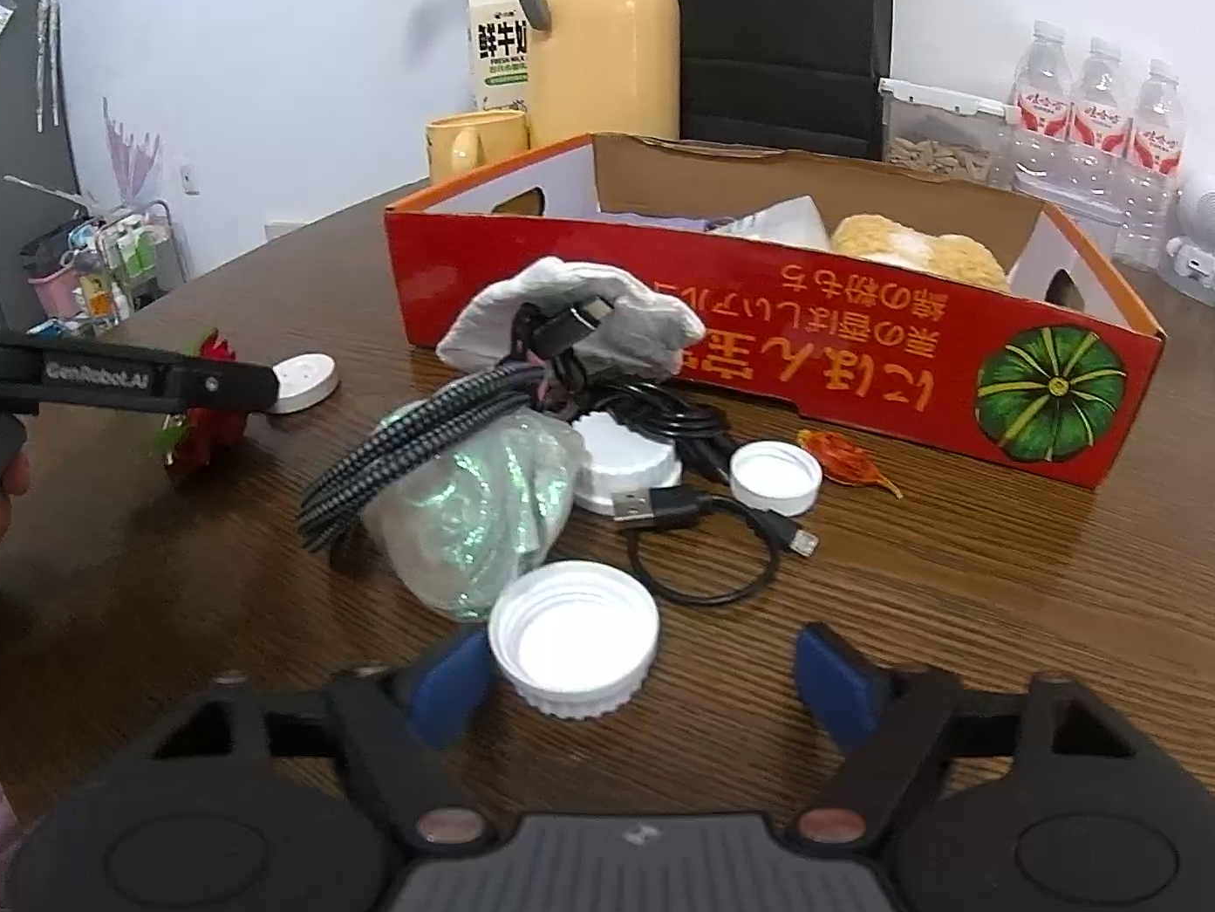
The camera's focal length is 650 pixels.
### Camera's view: is leftward or rightward the way to push the small white cap near (774,476) so it ends up touching the large white cap near (574,638)?
leftward

### Turn the photo upside down with a half-turn. Is the large white cap near (574,638) then to the right or left of the yellow plush?
right

### Facing the lens head-on, would the yellow plush be off to your left or right?
left

